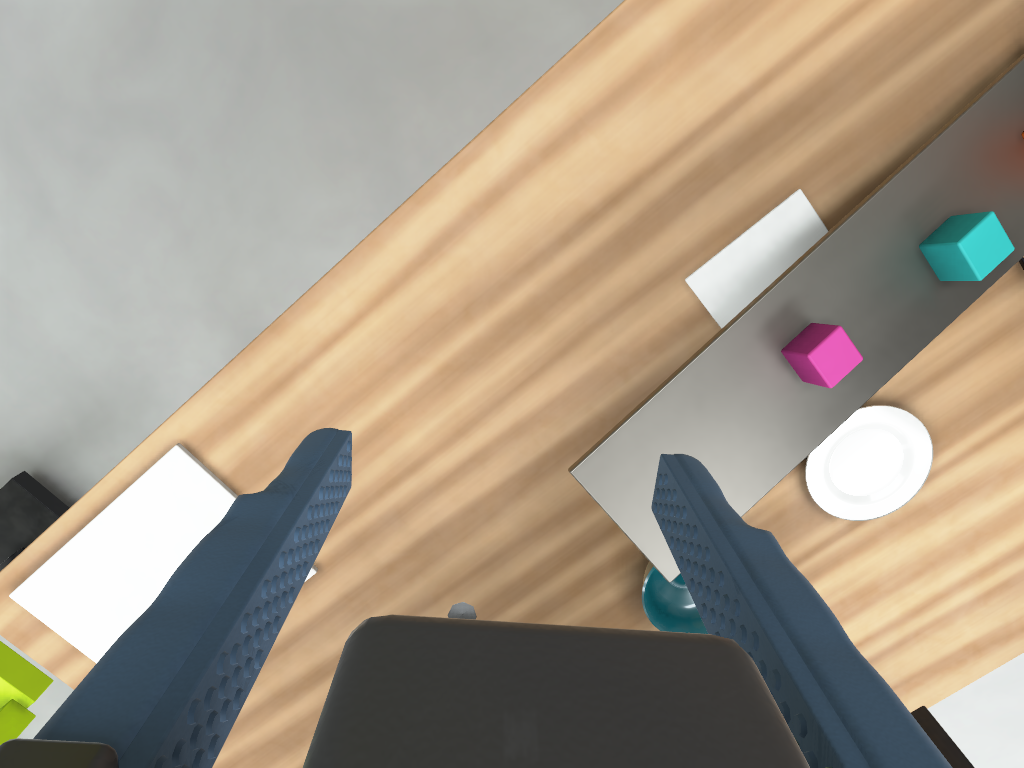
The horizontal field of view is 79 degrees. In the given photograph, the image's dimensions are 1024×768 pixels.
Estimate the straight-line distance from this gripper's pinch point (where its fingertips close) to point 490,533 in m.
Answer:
0.533

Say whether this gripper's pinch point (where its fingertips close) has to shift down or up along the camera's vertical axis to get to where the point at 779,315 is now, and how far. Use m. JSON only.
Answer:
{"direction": "up", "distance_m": 0.076}

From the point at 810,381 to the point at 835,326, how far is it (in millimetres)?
47

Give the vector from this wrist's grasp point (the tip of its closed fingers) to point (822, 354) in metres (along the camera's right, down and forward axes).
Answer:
(0.227, -0.044, 0.285)

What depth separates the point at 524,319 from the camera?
609mm

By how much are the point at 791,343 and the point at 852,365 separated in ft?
0.147

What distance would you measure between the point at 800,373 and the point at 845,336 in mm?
43

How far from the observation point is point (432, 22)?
1.183 m

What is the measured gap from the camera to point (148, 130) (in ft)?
4.049

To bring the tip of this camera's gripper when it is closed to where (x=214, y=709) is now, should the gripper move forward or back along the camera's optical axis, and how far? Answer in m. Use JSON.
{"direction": "back", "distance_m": 0.081}

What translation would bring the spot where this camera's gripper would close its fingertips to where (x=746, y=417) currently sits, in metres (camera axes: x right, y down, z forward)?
(0.185, 0.003, 0.320)

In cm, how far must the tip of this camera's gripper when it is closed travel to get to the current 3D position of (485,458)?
49.0

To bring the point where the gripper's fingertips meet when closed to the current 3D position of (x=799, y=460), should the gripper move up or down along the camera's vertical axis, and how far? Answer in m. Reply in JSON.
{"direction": "down", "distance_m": 0.039}

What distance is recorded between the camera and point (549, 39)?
119.4 cm

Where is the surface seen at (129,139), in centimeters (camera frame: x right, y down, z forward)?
(-75.9, -48.5, 123.9)

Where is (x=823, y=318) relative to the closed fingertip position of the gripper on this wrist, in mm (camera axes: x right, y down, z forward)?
(244, -74, 319)

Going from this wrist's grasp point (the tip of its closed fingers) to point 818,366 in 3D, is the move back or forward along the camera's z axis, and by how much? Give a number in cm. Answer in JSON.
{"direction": "forward", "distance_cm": 28.6}

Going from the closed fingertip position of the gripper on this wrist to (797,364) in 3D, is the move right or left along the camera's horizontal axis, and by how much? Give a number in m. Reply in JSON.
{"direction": "right", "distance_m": 0.219}

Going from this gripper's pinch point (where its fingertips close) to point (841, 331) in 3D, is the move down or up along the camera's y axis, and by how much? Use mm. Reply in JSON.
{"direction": "up", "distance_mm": 61}

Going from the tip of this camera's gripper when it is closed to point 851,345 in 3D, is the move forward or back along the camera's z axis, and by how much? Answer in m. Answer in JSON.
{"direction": "forward", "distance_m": 0.289}
